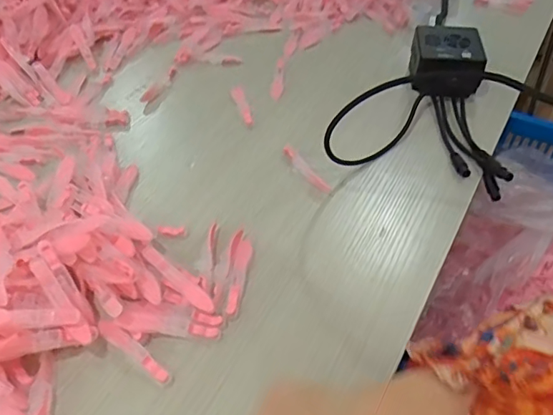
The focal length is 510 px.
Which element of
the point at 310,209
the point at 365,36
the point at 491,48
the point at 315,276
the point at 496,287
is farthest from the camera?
the point at 491,48

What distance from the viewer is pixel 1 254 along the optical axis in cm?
38.6

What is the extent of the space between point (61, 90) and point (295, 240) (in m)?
0.35

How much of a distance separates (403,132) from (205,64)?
270mm

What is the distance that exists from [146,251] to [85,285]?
0.05 metres

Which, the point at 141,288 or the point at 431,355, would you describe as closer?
the point at 431,355

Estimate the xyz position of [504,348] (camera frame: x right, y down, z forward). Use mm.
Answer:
(136, 84, 303)

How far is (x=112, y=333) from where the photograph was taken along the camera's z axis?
0.38 meters

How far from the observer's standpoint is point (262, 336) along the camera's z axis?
38.5 centimetres

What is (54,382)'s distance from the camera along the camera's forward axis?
1.180 feet

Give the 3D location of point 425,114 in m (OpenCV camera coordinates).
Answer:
(0.168, -0.105, 0.574)

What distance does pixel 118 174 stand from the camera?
1.637 ft

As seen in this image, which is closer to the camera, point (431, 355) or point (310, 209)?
point (431, 355)

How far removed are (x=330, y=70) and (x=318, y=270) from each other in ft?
1.05

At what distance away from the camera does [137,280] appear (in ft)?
1.31

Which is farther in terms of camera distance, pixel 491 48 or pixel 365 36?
pixel 491 48

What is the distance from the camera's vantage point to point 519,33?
3.062 ft

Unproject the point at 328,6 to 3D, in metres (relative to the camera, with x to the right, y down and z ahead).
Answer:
(0.074, -0.290, 0.734)

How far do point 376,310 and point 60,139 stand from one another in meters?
0.37

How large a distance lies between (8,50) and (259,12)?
339mm

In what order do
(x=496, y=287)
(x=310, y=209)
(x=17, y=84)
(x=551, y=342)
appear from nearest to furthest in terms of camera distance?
(x=551, y=342) → (x=310, y=209) → (x=17, y=84) → (x=496, y=287)

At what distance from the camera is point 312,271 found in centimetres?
43.3

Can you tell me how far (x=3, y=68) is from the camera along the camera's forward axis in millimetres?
589
